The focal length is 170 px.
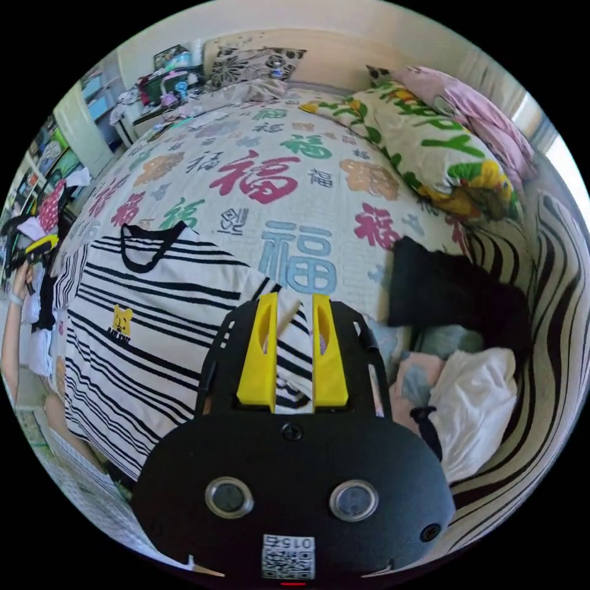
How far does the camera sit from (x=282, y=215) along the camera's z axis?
31.4 cm

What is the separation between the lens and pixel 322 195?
34.1 centimetres

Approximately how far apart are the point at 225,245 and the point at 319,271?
177 mm

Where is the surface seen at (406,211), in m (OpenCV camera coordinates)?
(0.292, -0.235, 0.369)

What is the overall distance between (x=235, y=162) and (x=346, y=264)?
393 mm

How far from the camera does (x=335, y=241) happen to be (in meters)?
0.313

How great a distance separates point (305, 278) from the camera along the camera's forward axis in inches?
11.31

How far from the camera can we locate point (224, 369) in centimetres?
6.8

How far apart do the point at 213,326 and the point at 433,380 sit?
1.177ft

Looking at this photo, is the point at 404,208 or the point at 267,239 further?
the point at 404,208

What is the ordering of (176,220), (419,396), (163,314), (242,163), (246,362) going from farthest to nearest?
(242,163) > (176,220) > (163,314) > (419,396) > (246,362)

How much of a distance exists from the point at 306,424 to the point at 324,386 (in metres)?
0.019

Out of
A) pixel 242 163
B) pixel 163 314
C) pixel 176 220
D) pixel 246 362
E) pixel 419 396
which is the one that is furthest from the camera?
pixel 242 163

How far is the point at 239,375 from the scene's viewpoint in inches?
2.61

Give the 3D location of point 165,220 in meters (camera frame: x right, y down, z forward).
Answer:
(-0.292, -0.175, 0.294)

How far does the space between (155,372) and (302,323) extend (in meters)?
0.270

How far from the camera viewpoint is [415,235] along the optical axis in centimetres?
35.1

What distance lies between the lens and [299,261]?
0.293 m

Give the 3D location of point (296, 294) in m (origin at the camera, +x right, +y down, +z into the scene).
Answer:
(-0.001, -0.009, 0.278)

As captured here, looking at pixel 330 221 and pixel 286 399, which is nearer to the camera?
pixel 286 399

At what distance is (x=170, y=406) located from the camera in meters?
0.210

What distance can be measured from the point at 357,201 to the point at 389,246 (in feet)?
0.431

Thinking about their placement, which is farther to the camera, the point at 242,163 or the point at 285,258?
the point at 242,163
